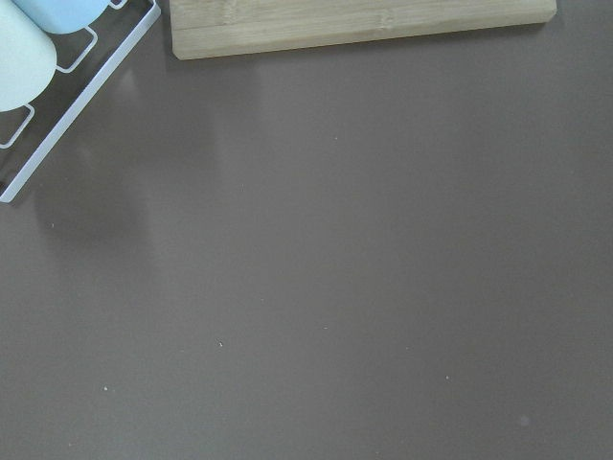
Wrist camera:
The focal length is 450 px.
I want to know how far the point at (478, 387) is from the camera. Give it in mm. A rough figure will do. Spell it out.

Three hundred seventy-six millimetres.

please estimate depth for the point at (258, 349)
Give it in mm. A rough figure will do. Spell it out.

Three hundred eighty-five millimetres.

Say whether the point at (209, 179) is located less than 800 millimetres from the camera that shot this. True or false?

True.

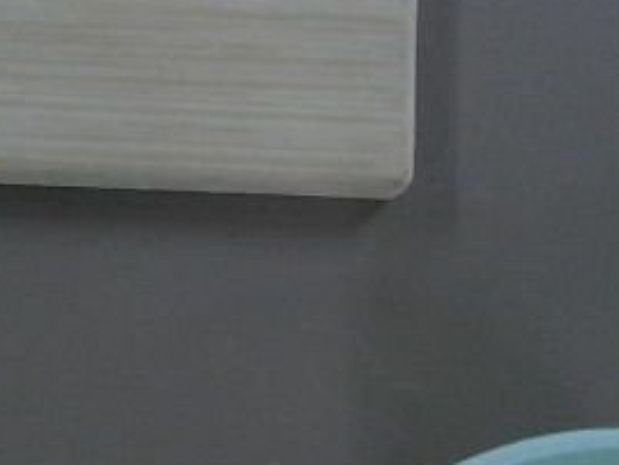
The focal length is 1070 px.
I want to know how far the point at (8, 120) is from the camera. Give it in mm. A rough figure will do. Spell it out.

Two hundred eleven millimetres.

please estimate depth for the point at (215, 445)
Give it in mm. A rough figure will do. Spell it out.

Two hundred twenty-six millimetres.

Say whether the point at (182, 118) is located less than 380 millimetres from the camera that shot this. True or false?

True.

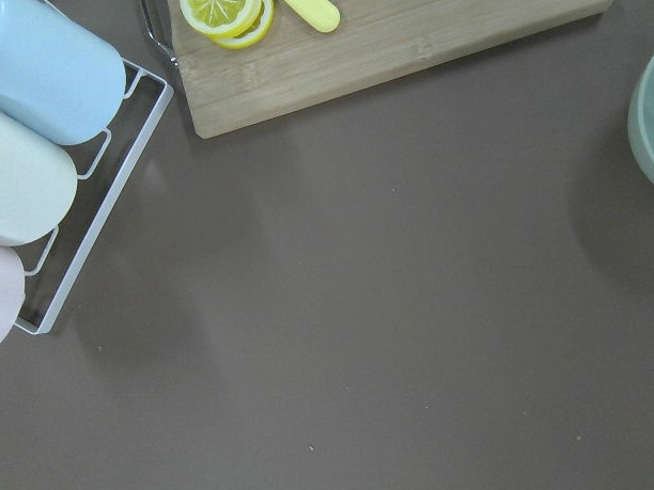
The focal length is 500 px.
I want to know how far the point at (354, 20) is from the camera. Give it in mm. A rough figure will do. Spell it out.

Three hundred seventy-eight millimetres.

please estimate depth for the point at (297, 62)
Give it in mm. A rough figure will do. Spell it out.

Three hundred eighty millimetres.

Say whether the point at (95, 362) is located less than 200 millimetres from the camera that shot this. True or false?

False.

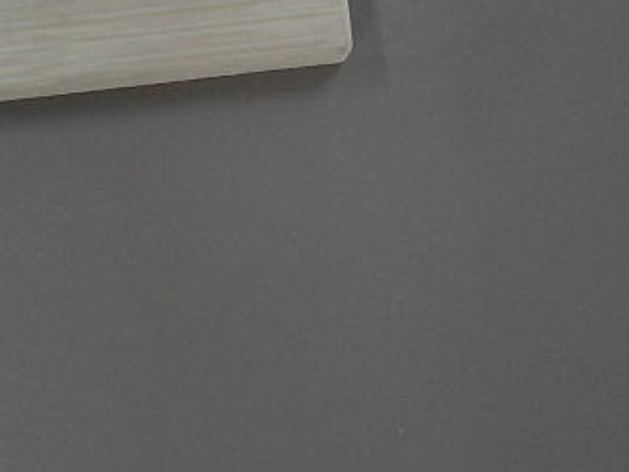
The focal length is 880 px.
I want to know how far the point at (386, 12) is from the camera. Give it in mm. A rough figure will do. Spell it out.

Three hundred eleven millimetres.

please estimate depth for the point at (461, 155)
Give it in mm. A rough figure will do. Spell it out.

Three hundred fifteen millimetres.

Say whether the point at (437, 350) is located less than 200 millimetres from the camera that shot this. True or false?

False.

